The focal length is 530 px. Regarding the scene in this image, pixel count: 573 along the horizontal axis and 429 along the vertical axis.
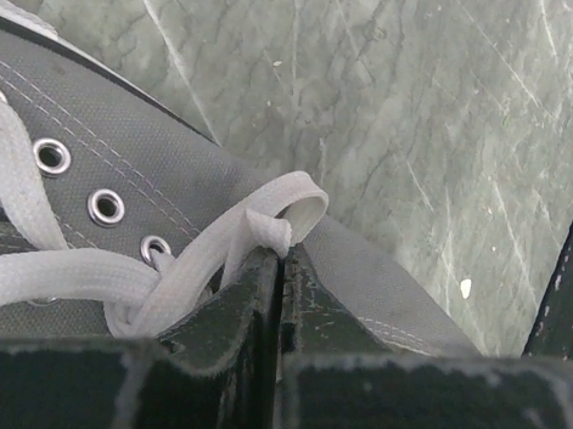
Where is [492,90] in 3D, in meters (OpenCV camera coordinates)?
(0.108, -0.065, 0.269)

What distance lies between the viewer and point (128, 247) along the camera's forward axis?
12.1cm

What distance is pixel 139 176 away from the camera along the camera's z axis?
0.128 metres

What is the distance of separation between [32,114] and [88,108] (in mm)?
14

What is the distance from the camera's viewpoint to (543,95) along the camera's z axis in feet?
0.976

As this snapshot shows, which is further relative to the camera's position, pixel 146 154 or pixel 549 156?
pixel 549 156

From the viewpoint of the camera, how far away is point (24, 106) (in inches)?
4.43

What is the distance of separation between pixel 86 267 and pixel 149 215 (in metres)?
0.024

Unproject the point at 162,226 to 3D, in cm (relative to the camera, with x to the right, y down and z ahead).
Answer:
(-3.0, 0.3, 12.9)

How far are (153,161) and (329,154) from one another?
0.314ft

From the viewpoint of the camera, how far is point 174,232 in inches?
5.19

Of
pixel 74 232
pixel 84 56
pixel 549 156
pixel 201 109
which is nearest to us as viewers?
pixel 74 232

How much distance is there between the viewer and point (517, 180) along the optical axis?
0.290 m

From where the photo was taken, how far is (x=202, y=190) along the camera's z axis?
0.141 m

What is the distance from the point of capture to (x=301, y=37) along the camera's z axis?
0.655 feet

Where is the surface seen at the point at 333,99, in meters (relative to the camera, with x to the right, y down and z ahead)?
(0.019, -0.047, 0.211)

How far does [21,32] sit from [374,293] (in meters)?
0.128

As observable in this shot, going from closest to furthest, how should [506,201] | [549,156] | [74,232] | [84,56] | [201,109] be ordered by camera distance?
[74,232]
[84,56]
[201,109]
[506,201]
[549,156]

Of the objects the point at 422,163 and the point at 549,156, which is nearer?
the point at 422,163

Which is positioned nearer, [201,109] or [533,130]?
[201,109]

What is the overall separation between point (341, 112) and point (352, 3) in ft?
0.150

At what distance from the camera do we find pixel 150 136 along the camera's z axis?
0.133 meters

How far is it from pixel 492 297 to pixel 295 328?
22.9 cm
